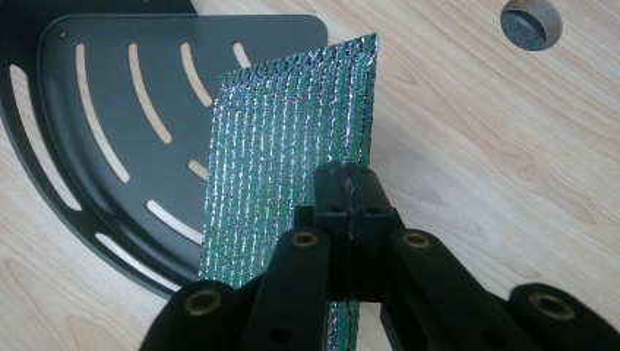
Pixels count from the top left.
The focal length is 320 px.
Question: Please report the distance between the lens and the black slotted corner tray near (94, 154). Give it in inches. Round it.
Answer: 9

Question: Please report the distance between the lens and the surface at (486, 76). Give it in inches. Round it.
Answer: 10

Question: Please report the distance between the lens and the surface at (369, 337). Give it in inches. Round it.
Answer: 8

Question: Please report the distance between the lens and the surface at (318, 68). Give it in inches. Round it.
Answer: 5

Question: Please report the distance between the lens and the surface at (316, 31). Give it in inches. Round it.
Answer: 10

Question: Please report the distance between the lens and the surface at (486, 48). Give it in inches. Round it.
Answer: 10

